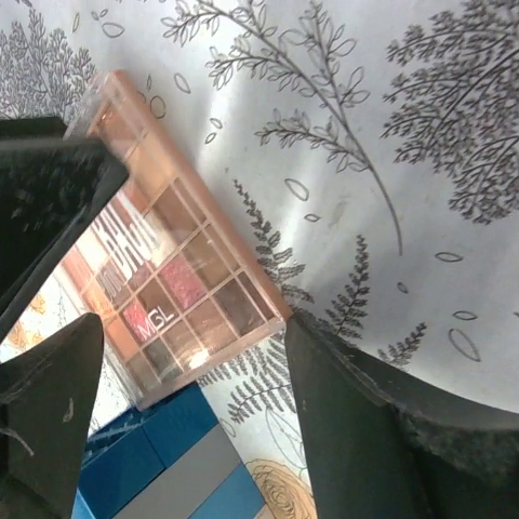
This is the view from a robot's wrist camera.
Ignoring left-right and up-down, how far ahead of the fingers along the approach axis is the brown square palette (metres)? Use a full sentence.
The fingertips would draw even with the brown square palette after a forward move of 0.031 meters.
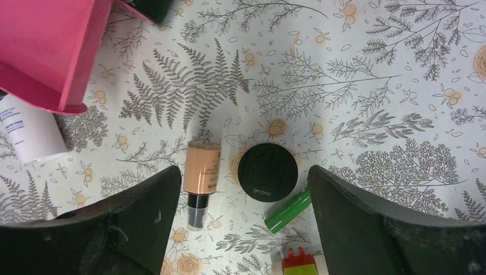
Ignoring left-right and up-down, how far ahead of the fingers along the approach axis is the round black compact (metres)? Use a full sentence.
The fingertips would draw even with the round black compact after a forward move of 0.060 meters.
